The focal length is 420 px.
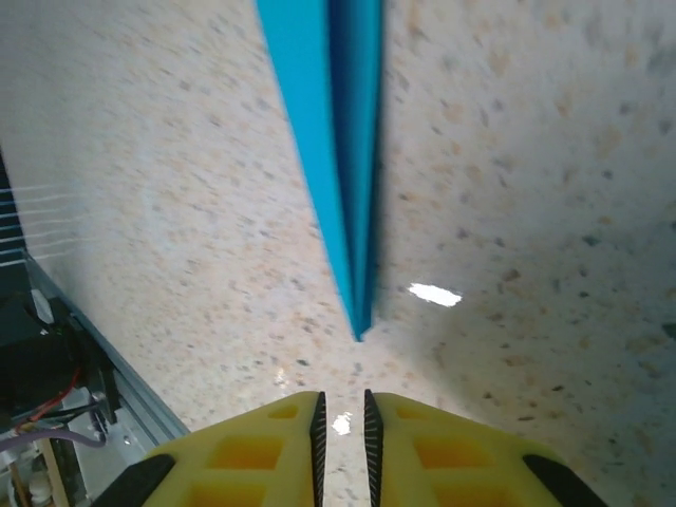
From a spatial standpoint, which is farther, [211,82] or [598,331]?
[211,82]

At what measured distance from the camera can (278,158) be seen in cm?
12.4

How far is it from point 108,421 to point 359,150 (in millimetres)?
411

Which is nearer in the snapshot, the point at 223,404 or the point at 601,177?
the point at 601,177

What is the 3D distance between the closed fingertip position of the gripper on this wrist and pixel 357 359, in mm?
27

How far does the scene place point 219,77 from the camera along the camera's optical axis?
13.6cm

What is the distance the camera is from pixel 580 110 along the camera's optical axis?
2.57 inches

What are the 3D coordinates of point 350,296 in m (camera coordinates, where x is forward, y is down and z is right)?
(0.105, 0.010, 0.003)

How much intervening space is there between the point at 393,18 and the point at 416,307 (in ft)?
0.209

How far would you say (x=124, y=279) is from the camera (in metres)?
0.271

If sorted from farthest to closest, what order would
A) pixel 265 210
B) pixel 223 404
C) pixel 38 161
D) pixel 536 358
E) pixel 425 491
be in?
pixel 38 161
pixel 223 404
pixel 265 210
pixel 536 358
pixel 425 491

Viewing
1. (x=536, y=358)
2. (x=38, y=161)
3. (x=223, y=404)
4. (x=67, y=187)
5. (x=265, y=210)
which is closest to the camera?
(x=536, y=358)

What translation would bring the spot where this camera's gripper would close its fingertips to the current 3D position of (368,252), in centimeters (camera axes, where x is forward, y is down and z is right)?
(1.1, -3.6, 0.6)

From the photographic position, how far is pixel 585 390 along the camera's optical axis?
75mm

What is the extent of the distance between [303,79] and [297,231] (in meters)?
0.043

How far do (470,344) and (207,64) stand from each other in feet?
0.401

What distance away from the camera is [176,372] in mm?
239

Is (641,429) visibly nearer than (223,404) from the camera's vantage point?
Yes

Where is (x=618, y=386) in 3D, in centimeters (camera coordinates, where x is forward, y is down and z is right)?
(7.1, 2.2, 4.8)

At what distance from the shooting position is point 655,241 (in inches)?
2.45

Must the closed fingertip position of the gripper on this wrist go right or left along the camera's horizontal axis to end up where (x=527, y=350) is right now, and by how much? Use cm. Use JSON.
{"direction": "right", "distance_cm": 3.6}

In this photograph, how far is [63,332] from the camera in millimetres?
417

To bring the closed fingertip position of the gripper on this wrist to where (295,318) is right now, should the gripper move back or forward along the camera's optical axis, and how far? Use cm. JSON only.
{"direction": "forward", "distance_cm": 4.5}

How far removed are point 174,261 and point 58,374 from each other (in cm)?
29.8

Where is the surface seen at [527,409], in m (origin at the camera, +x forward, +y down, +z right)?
(0.084, 0.031, 0.039)

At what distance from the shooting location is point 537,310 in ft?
0.256

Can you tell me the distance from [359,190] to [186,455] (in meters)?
0.064
